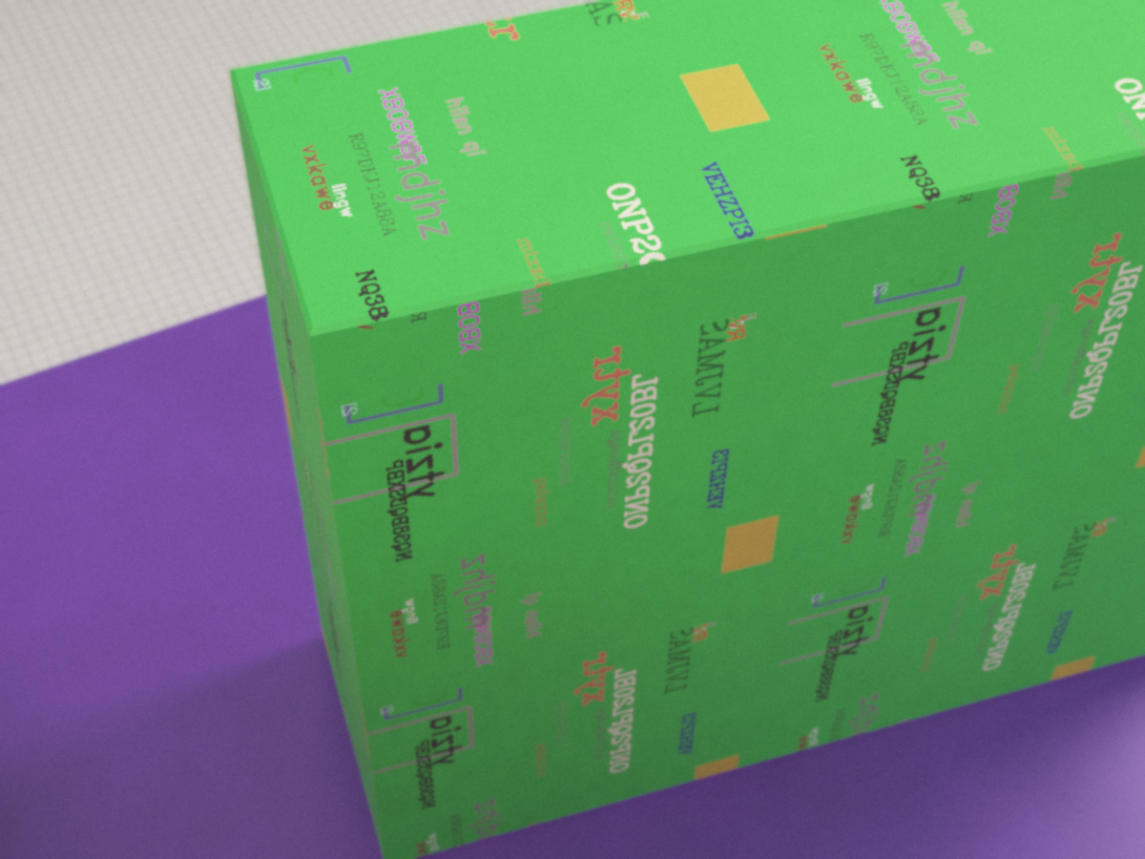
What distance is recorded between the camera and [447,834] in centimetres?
38.3

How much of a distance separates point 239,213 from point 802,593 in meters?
1.13

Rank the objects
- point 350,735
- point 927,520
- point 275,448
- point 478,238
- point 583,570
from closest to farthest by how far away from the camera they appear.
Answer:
point 478,238, point 583,570, point 927,520, point 350,735, point 275,448

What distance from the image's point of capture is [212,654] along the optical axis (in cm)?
41.9

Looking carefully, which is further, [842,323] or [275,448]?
[275,448]

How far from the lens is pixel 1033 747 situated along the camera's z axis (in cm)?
40.6

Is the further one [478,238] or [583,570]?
[583,570]

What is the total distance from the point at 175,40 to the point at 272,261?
1.33 meters

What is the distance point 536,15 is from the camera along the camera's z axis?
11.98 inches

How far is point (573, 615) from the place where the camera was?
334mm

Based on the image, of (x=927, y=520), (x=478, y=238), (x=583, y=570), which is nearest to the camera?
(x=478, y=238)

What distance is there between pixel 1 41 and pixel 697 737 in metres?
1.34

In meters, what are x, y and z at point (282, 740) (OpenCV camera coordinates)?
(-0.064, 0.069, 0.405)

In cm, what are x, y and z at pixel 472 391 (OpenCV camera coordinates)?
(-1.5, -0.6, 27.9)

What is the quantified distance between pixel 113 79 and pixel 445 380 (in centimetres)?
133.4

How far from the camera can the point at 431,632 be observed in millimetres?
324

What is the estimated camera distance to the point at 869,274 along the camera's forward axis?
287 mm

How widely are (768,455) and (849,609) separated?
62 mm

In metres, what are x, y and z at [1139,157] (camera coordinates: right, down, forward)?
(0.088, -0.042, 0.286)

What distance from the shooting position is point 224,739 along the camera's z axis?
40.5 cm

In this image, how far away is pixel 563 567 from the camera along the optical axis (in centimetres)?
32.2

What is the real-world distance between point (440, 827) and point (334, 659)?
0.144ft

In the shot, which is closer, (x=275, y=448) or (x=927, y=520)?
(x=927, y=520)
